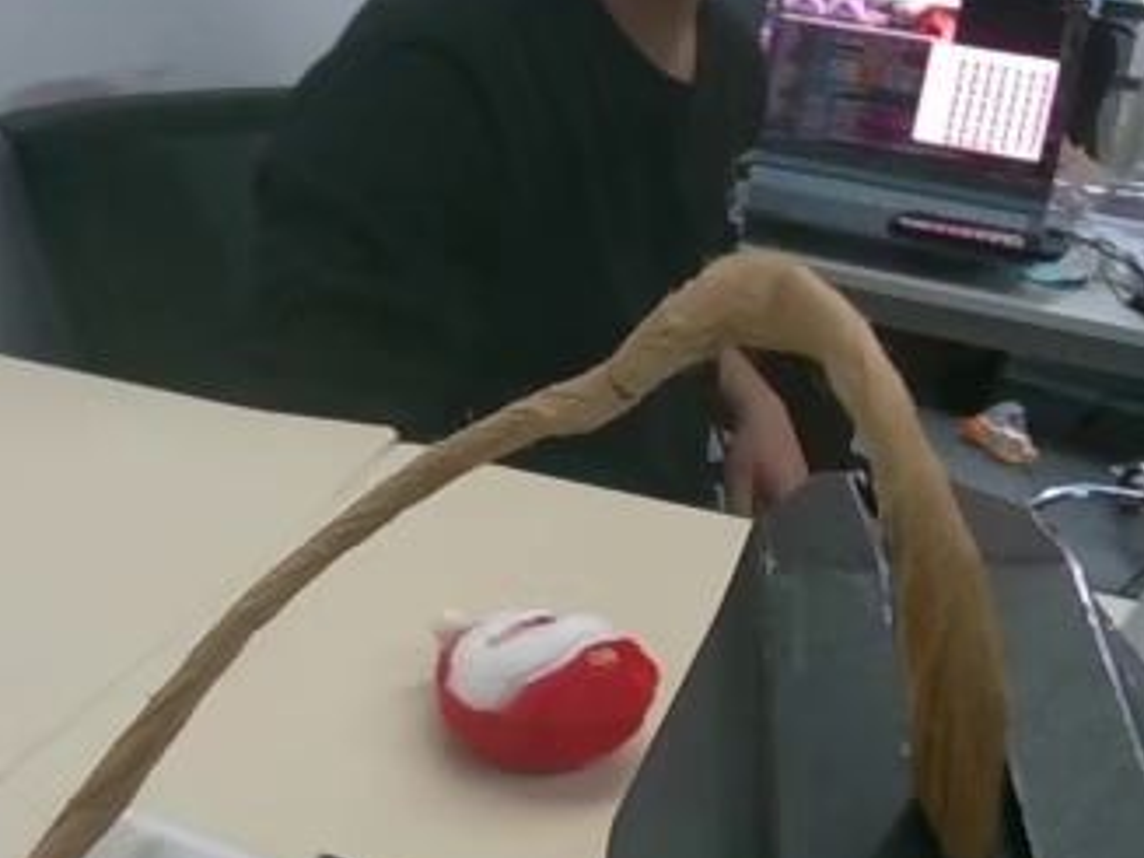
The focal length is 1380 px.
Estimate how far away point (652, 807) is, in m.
0.067
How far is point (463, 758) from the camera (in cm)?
48.1
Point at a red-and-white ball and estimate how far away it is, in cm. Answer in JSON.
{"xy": [540, 695], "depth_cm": 46.9}
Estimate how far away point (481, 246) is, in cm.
85.3
